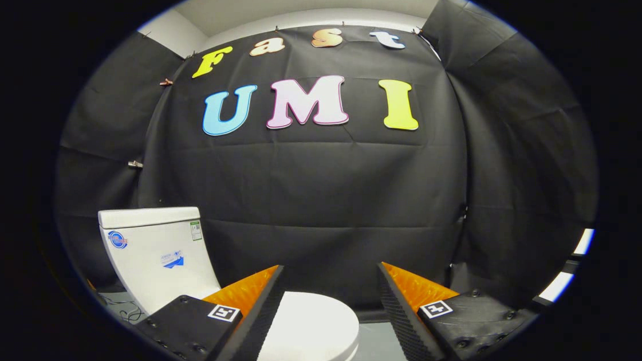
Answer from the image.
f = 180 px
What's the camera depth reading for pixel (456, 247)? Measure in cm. 64.3
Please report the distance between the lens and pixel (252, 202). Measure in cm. 75.4
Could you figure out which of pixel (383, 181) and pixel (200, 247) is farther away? pixel (383, 181)
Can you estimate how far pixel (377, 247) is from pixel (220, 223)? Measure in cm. 72.2
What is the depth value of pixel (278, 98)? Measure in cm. 77.2
